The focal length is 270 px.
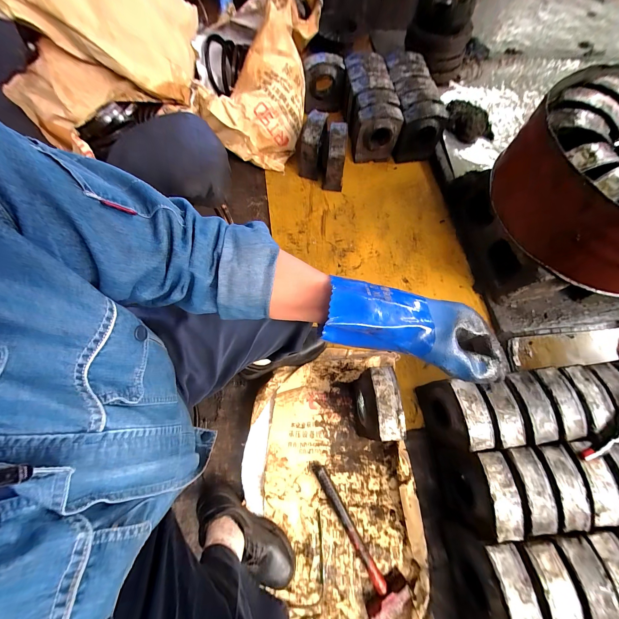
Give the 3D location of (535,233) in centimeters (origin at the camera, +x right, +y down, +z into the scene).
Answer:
(54.2, -18.2, 64.3)

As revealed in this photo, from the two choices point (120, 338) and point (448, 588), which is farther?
point (448, 588)

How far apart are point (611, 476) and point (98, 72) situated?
1.731 meters

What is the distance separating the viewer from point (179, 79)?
0.901 meters

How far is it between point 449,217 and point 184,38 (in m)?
1.115

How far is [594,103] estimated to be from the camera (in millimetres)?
588

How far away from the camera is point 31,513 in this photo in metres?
0.173

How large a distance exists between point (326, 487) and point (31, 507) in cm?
60.2

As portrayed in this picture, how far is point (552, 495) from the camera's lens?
20.97 inches

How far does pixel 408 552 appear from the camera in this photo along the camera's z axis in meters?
0.615

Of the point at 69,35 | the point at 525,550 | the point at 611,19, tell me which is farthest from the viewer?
the point at 611,19

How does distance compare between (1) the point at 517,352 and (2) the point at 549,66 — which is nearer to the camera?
(1) the point at 517,352

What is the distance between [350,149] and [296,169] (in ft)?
0.767

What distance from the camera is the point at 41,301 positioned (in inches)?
7.13

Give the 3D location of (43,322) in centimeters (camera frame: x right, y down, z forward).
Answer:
(-17.9, 0.9, 18.1)

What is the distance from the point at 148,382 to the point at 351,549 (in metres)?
0.646

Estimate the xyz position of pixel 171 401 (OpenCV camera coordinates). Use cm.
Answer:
(-16.0, 10.6, 31.1)

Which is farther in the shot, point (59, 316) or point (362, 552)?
point (362, 552)

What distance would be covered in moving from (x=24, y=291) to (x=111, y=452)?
0.137m

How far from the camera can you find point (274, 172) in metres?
1.044

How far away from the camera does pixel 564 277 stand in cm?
64.4

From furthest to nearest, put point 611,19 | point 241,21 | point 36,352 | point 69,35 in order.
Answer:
point 611,19 → point 241,21 → point 69,35 → point 36,352

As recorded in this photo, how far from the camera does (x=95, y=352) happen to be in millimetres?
217
